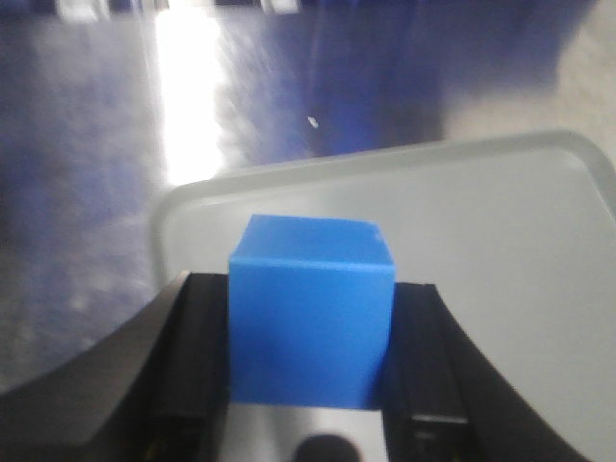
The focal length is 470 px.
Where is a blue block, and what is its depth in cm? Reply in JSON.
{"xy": [313, 279], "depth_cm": 9.2}
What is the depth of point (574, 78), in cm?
39.5
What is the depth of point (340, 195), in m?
0.31
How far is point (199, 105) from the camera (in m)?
0.33
